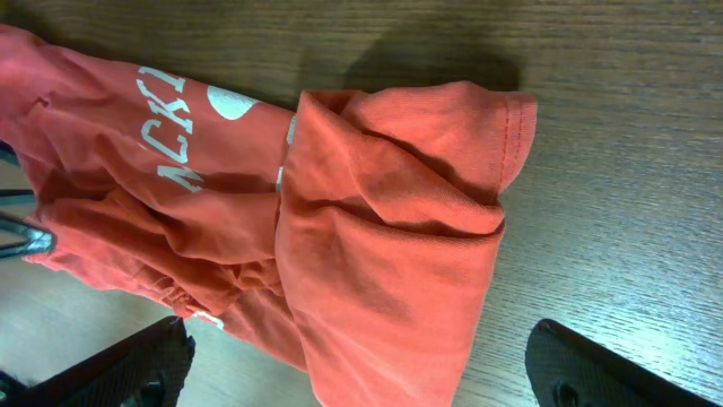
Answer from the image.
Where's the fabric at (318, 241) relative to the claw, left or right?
I'm going with left.

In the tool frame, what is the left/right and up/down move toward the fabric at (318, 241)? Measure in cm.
Move 2.1 centimeters left and 2.5 centimeters down.

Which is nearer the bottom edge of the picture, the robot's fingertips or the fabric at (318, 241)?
The robot's fingertips are closer to the bottom edge than the fabric at (318, 241).

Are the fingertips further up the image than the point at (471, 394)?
Yes.

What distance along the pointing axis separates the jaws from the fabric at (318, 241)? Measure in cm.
That'd be 9.1 centimeters.

